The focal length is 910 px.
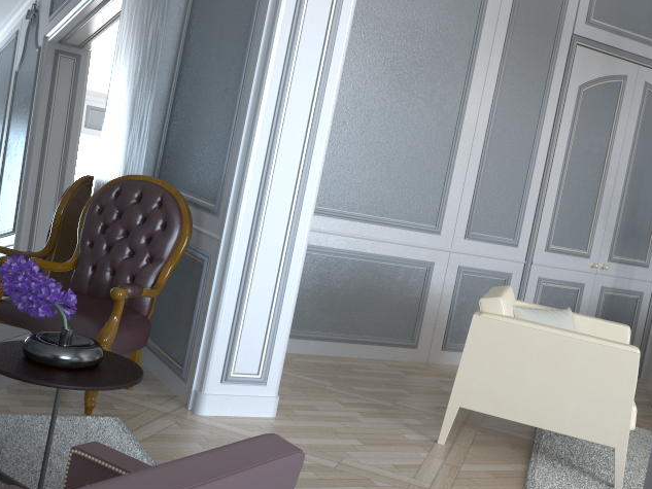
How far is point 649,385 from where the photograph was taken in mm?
6004

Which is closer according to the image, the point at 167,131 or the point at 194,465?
the point at 194,465

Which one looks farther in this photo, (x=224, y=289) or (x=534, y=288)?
(x=534, y=288)

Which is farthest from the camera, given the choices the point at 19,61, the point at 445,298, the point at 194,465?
the point at 445,298

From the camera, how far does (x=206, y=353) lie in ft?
11.6

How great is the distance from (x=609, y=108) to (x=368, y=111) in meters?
1.76

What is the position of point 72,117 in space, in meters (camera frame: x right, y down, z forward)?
(-1.10, -0.55, 3.95)

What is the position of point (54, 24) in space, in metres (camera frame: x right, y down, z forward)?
(-1.17, -0.95, 3.88)

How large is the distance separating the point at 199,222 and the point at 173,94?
2.59 feet

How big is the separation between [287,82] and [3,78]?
1.26m

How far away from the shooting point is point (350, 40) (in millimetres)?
4692

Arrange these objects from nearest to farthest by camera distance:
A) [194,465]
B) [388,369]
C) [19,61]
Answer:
[194,465], [19,61], [388,369]

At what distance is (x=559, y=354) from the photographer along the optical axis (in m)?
3.65

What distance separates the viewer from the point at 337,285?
16.2 feet

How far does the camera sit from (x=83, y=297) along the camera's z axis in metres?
3.59

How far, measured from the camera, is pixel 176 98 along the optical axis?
416 centimetres

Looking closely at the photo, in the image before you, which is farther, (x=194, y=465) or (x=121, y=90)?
(x=121, y=90)

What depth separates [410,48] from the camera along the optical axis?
4.88 metres

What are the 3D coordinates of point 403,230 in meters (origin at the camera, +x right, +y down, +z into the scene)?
(0.43, -0.08, 5.06)

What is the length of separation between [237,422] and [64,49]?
1.75m

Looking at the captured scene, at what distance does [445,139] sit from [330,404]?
1.79 meters

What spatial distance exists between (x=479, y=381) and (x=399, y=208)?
4.99 ft

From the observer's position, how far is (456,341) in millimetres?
5390
